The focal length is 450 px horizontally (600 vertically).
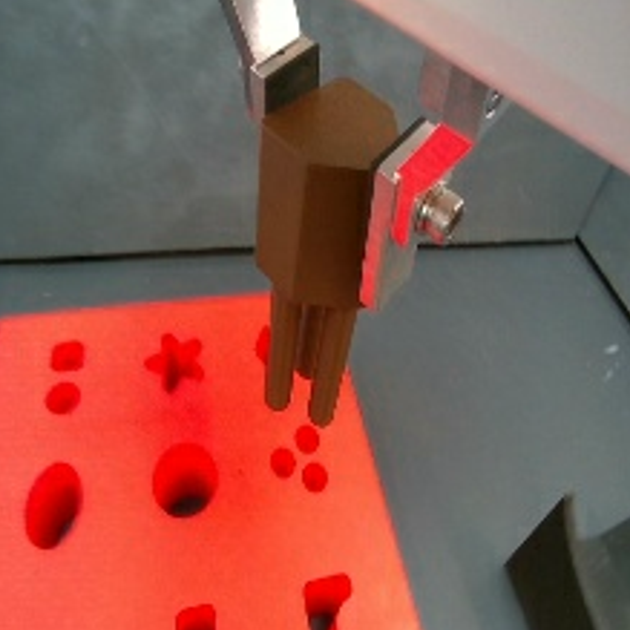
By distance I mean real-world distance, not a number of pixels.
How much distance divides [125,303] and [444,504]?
0.922ft

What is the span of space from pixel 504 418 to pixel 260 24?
328mm

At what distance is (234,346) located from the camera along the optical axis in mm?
306

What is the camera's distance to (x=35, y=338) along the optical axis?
0.936 feet

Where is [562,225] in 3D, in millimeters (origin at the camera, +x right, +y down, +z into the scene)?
(276, -75, 509)

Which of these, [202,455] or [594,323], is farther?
[594,323]

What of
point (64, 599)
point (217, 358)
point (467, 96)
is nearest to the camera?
point (467, 96)

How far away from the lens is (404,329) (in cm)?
41.1

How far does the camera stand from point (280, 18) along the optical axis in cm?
12.8

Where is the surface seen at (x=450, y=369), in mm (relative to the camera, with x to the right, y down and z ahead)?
(117, 36, 393)

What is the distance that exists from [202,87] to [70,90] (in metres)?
0.111

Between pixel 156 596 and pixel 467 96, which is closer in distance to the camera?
pixel 467 96

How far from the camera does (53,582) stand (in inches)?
8.35

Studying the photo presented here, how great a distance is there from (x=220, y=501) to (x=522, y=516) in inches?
8.70

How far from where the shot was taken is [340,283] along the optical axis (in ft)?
0.456

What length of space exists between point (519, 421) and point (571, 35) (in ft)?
1.157

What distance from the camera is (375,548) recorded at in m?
0.247

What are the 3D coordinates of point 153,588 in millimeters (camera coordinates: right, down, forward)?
(-80, 102, 218)

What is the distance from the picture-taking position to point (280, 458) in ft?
0.903

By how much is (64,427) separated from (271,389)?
0.486 feet

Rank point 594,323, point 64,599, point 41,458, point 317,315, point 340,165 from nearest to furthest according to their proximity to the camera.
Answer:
point 340,165 < point 317,315 < point 64,599 < point 41,458 < point 594,323

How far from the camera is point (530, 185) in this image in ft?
1.599

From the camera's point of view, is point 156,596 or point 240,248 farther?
point 240,248
